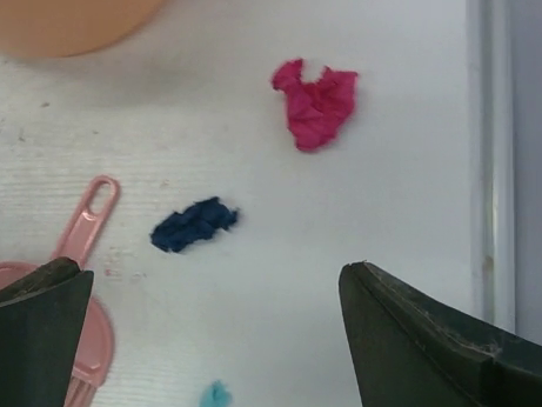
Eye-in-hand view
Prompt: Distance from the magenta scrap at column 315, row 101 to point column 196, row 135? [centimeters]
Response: About 8.7 cm

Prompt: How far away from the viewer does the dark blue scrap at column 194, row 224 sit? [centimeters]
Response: About 34.8 cm

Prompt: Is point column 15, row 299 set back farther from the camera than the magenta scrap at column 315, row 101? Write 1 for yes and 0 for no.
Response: 0

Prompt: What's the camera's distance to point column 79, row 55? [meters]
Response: About 0.365 m

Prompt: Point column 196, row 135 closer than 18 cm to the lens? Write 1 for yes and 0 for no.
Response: 0

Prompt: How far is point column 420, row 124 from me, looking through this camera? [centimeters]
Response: About 38.1 cm

